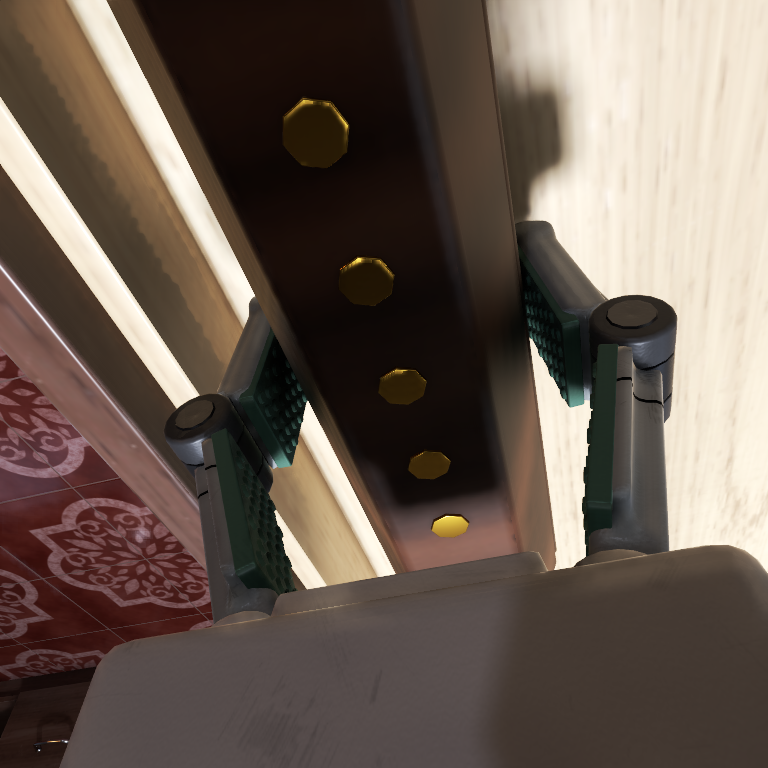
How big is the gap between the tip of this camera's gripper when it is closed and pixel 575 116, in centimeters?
7.6

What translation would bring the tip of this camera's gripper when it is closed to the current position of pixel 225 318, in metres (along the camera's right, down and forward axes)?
(-0.061, -0.002, 0.036)

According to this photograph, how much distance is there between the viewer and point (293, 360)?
12.6 cm

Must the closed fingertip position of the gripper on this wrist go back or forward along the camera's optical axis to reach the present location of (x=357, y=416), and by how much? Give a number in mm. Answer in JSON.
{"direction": "back", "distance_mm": 40}

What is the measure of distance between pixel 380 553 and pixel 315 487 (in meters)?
0.082

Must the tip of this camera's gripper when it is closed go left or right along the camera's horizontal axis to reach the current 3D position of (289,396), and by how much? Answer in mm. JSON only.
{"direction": "left", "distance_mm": 30}

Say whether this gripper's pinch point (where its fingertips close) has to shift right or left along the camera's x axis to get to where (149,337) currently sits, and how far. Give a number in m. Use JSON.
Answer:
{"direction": "left", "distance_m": 0.068}

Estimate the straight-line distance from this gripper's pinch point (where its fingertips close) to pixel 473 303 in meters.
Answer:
0.056

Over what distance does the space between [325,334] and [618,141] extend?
0.398 feet

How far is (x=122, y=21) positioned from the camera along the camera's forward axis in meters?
0.085

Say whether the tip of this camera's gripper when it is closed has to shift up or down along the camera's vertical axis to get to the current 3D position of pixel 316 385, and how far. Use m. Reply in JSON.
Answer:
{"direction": "down", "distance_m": 0.021}

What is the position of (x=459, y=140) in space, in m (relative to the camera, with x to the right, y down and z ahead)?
(0.012, -0.039, 0.088)

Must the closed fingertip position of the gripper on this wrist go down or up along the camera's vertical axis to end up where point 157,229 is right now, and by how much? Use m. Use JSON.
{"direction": "up", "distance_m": 0.024}

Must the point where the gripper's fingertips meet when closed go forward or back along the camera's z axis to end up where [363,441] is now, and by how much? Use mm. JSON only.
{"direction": "back", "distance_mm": 35}

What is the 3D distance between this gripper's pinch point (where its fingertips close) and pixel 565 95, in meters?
0.076

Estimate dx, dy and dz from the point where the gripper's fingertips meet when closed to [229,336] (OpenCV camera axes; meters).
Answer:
(-0.060, 0.004, 0.036)

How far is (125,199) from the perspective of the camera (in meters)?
0.147

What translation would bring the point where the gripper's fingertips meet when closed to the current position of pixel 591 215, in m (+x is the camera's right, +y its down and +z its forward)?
(0.062, -0.034, 0.025)

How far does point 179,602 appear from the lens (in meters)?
1.632

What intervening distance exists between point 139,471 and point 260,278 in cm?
8.3
